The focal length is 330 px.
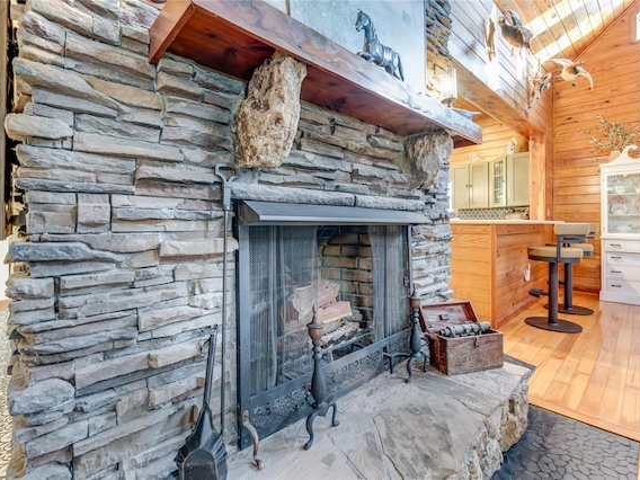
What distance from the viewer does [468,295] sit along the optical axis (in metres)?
3.31

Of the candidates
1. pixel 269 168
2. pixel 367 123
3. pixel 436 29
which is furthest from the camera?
pixel 436 29

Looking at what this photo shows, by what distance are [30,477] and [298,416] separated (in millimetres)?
832

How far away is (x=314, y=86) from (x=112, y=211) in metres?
0.83

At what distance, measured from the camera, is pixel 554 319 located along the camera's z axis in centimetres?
329

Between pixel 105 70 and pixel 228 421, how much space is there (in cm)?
121

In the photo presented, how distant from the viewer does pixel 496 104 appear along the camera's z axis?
11.6ft

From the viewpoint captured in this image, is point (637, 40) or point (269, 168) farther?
point (637, 40)

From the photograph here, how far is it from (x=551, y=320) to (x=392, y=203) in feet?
8.71

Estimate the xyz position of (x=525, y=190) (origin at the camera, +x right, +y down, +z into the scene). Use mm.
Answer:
(3090, -738, 4922)

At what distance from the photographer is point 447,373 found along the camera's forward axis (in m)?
1.74

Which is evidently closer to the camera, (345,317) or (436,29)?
(345,317)

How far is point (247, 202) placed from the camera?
3.86ft

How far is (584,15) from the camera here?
4.19m

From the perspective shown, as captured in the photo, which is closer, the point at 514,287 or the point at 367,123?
the point at 367,123

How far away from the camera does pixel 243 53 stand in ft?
3.42

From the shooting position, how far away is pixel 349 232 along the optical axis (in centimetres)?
181

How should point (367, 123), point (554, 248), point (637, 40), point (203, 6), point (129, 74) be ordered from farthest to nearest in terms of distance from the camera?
point (637, 40), point (554, 248), point (367, 123), point (129, 74), point (203, 6)

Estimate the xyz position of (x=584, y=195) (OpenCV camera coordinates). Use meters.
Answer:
(3.94, -0.67, 4.89)

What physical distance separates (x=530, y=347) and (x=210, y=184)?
2930mm

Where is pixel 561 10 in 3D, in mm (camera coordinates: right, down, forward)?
(2858, -2712, 3872)

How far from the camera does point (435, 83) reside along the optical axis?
225cm

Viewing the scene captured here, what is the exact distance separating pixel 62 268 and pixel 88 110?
0.45m
